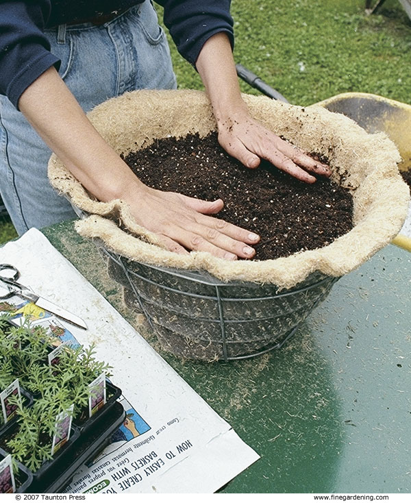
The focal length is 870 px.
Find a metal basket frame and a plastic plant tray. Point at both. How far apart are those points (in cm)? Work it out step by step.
Metal basket frame: pixel (218, 299), depth: about 104.7 cm
Plastic plant tray: pixel (80, 453), depth: about 103.7 cm
Offset in the image plane: about 24.6 cm
Depth offset = 104.7 - 103.7 = 1.0 cm
Straight-line distance = sqrt(offset in the image plane^2 + depth offset^2) = sqrt(24.6^2 + 1.0^2) = 24.6 cm
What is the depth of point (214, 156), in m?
1.345
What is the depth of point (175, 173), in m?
1.314
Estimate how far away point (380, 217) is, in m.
1.088
